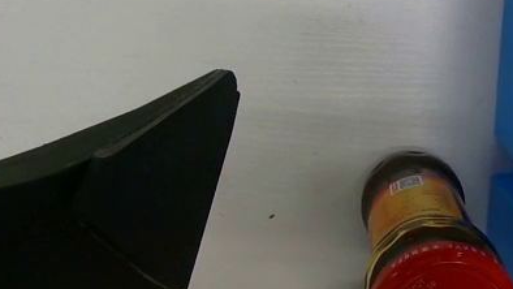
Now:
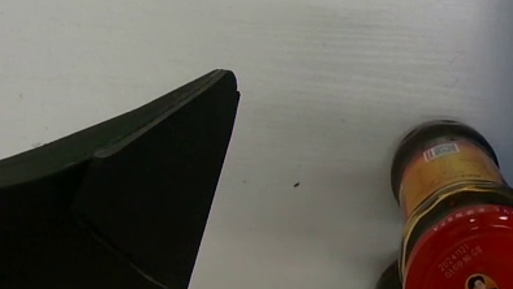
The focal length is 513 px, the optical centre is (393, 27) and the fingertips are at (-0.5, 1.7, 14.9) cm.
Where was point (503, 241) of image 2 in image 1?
[457, 276]
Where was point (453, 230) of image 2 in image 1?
[411, 266]
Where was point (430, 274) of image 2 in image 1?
out of view
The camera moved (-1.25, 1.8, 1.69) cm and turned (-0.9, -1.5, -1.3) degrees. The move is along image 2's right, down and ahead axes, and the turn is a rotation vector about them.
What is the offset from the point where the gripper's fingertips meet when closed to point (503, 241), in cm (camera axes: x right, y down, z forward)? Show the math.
Match in image 1: (457, 276)
Lens distortion: small
With the camera's turn undone = (457, 276) rotated by (0.9, 1.5, 1.3) degrees = (465, 268)
Parallax in x = 465 - 503 = -38 px
Pixels from centre = 465 - 393 = 72 px
Depth = (focal length * move right - pixels from centre * move ahead) / parallax = (513 * (-1.25) - 72 * 1.69) / (-38) = (-641.25 - 121.68) / (-38) = -762.93 / (-38) = 20.1 cm
Right of the camera = (x - centre x) * depth / focal length = (503 - 393) * 20.1 / 513 = 4.3 cm
Down from the camera = (y - centre y) * depth / focal length = (241 - 27) * 20.1 / 513 = 8.4 cm
Offset = (right, down, depth) - fingertips = (4.3, 8.4, 20.1) - (-0.5, 1.7, 14.9) = (4.8, 6.7, 5.2) cm
Would closing now pinch that exact spot? no
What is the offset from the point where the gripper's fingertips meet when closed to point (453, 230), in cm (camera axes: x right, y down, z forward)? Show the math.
Match in image 1: (411, 266)
Lens distortion: small
With the camera's turn undone = (411, 266) rotated by (0.9, 1.5, 1.3) degrees = (419, 257)
Parallax in x = 419 - 453 = -34 px
Pixels from centre = 419 - 393 = 26 px
Depth = (focal length * move right - pixels from centre * move ahead) / parallax = (513 * (-1.25) - 26 * 1.69) / (-34) = (-641.25 - 43.94) / (-34) = -685.19 / (-34) = 20.2 cm
Right of the camera = (x - centre x) * depth / focal length = (453 - 393) * 20.2 / 513 = 2.4 cm
Down from the camera = (y - centre y) * depth / focal length = (230 - 27) * 20.2 / 513 = 8.0 cm
Offset = (right, down, depth) - fingertips = (2.4, 8.0, 20.2) - (-0.5, 1.7, 14.9) = (2.9, 6.3, 5.3) cm
Would closing now pinch that exact spot? no
